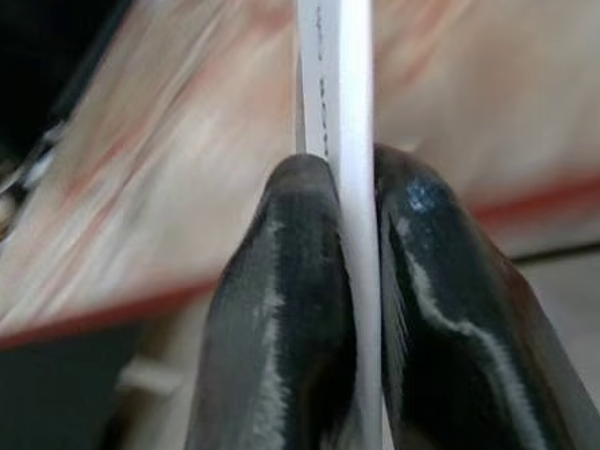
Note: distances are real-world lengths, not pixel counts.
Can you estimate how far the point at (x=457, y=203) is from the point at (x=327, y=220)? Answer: 16 millimetres
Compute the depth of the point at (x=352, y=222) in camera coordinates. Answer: 72 millimetres
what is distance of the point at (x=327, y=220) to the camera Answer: 70 millimetres
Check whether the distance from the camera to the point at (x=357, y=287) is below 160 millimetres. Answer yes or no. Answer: Yes
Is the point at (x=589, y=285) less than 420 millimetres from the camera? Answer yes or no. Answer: No
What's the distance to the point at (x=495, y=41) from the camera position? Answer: 207 millimetres
